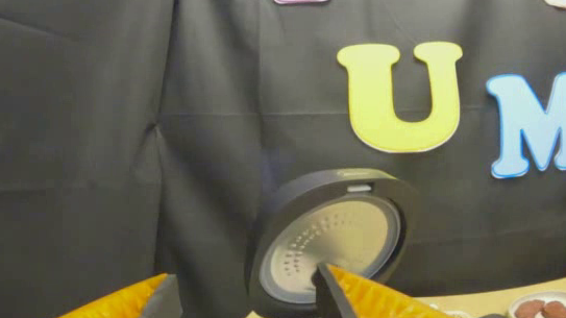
How much is the distance from the point at (163, 257) to the point at (171, 24) in centimetres? 91.5 centimetres
Which sits in front relative to the camera, the point at (6, 99) or the point at (113, 168)? the point at (6, 99)
The point at (171, 24) vs the point at (117, 304): is the first one nearer the camera? no
Distance of the point at (158, 23) from the lens in centimetres? 98.2 centimetres
Find the depth of the point at (323, 51). Answer in centimetres. 93.7 centimetres
